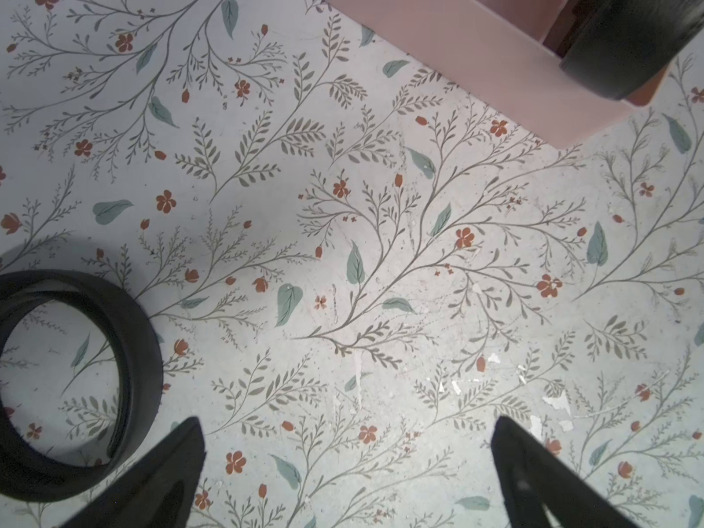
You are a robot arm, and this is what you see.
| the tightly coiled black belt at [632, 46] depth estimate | 135 mm |
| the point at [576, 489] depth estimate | 66 mm |
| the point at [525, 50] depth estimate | 190 mm |
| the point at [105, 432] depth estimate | 227 mm |
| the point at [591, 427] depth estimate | 234 mm |
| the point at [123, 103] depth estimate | 240 mm |
